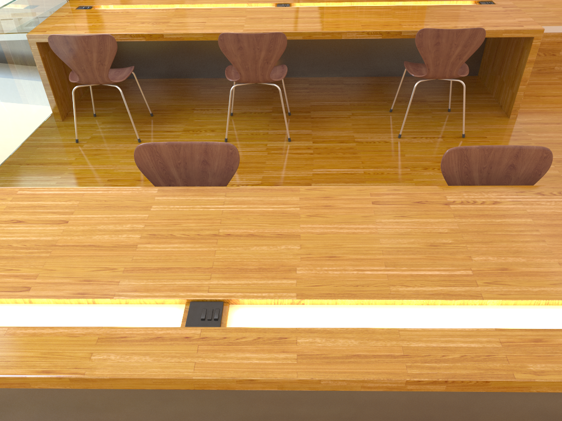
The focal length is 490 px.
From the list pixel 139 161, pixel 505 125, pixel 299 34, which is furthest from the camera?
pixel 505 125

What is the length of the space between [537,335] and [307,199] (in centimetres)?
78

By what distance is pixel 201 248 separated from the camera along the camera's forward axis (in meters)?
1.46

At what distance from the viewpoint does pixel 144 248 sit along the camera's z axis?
4.81 feet

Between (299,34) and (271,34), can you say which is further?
(299,34)

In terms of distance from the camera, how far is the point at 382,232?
1.51m

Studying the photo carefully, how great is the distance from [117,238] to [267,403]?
682mm

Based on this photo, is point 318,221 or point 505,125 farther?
point 505,125

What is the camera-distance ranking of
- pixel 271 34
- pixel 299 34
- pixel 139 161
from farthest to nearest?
1. pixel 299 34
2. pixel 271 34
3. pixel 139 161

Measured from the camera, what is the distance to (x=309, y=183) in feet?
9.05

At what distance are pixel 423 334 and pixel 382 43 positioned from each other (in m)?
3.03

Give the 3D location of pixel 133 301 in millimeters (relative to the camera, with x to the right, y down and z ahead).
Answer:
(-400, 247, 1317)

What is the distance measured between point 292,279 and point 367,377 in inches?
13.9

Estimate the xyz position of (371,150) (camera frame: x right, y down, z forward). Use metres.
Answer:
(0.57, -0.37, 3.03)

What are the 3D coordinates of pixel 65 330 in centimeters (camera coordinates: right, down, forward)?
(-55, 30, 123)

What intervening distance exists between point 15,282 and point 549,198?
1679 millimetres

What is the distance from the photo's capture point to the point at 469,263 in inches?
54.9

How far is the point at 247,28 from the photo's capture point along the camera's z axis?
304 cm

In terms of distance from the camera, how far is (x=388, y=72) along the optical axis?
3.88 metres

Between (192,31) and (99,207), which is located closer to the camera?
(99,207)

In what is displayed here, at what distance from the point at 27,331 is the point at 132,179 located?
1.68 metres

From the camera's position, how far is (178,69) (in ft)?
12.8

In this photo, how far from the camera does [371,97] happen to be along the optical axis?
361 cm
